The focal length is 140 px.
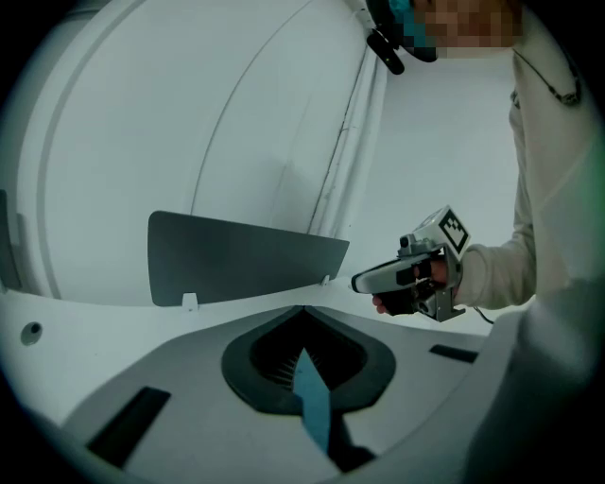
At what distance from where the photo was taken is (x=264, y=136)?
40.9cm

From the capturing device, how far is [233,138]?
348 mm

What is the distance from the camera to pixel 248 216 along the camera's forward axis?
0.47m

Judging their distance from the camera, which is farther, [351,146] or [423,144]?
[423,144]

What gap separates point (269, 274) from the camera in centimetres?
46.3

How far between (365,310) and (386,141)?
3.904ft

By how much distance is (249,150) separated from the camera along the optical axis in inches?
15.56

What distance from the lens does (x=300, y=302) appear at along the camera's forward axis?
0.53 m

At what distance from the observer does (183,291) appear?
28.0cm

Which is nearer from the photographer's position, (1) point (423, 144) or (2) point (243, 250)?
(2) point (243, 250)

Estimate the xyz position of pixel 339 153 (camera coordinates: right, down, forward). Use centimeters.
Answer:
(17.8, -41.8, 62.7)

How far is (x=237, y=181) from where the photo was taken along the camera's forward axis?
40.8 cm

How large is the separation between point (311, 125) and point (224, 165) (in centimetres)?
41.2

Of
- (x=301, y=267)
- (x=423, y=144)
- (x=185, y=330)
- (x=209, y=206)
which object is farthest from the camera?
(x=423, y=144)

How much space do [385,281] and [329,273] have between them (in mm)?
597

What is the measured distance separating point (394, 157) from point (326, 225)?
2.641 feet

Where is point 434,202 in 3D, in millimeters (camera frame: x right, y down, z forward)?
(818, -226, 693)
